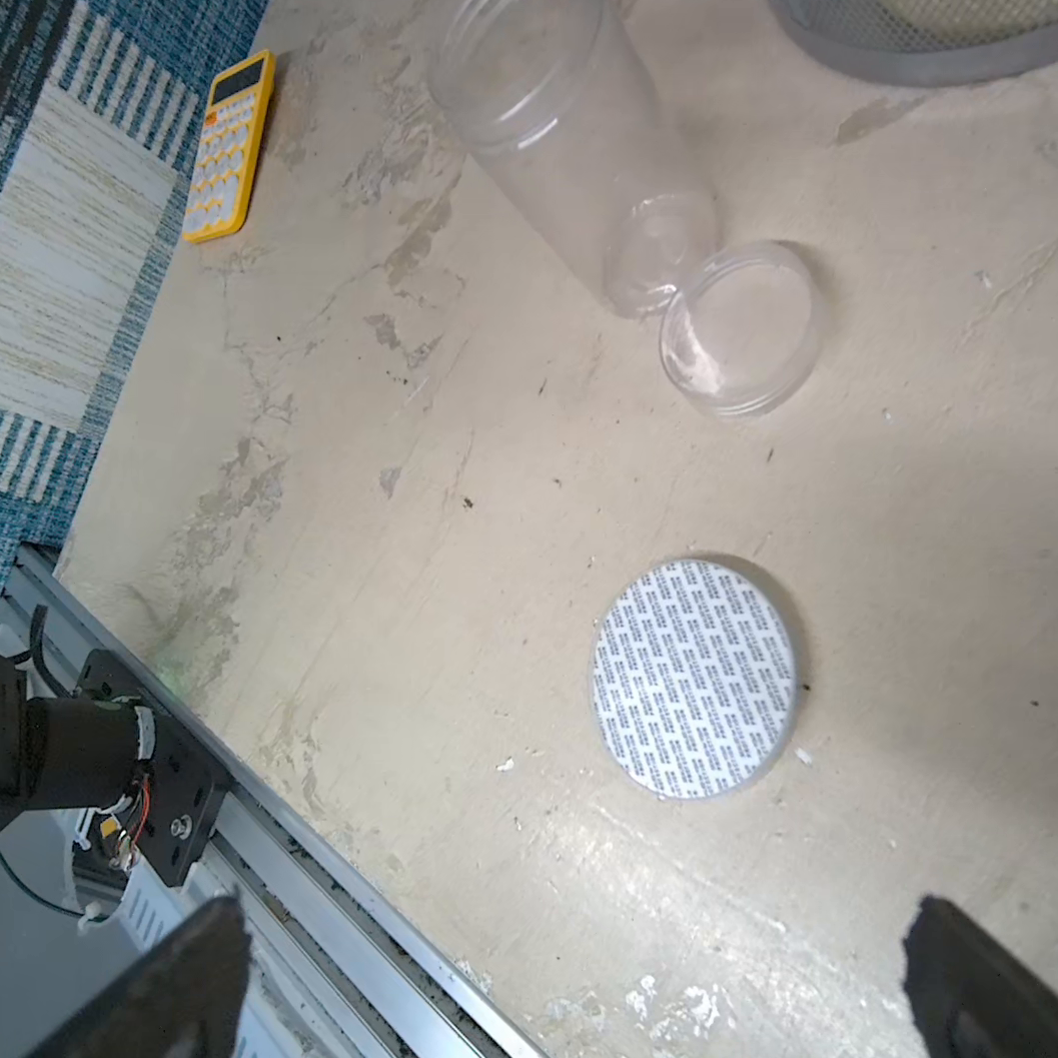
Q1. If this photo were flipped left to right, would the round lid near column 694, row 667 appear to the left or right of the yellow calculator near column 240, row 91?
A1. left

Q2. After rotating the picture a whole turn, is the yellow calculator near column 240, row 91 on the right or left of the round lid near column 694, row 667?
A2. left

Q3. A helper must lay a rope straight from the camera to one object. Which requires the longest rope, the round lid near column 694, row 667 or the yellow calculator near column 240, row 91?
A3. the yellow calculator

